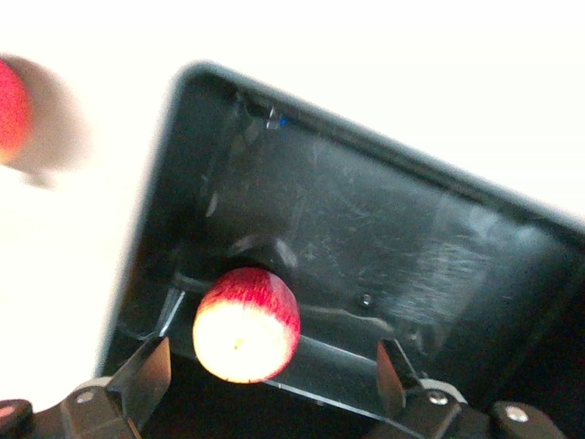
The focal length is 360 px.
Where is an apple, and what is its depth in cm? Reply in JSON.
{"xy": [248, 323], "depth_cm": 22.4}
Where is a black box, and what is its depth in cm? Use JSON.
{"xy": [366, 229], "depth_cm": 27.1}
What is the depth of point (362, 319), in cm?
29.7
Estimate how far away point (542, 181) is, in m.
0.259
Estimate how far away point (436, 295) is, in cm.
29.0
